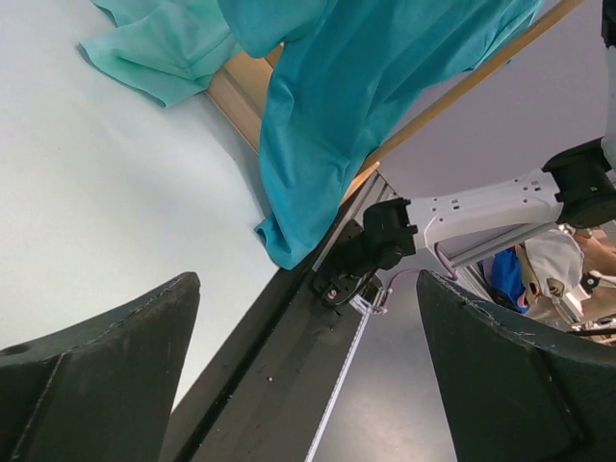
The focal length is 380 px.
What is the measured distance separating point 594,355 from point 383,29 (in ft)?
1.615

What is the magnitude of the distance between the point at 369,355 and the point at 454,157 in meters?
0.460

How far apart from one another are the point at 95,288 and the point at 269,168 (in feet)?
0.979

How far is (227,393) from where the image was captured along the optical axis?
1.380 feet

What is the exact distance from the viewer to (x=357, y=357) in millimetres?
569

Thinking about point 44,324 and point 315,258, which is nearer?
point 44,324

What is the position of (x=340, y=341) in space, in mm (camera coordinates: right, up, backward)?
(43, -160, -559)

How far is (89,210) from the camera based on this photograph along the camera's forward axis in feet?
1.353

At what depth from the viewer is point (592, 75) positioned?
2.035 ft

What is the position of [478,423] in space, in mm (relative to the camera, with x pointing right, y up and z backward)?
(43, -49, -96)

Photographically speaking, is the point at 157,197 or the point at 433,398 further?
the point at 433,398

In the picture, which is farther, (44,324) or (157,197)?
(157,197)

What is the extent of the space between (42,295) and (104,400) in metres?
0.339

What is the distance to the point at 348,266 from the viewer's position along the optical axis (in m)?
0.609

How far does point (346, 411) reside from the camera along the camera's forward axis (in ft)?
1.669

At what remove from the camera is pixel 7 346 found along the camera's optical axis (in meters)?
0.317

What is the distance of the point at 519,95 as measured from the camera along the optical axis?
681mm
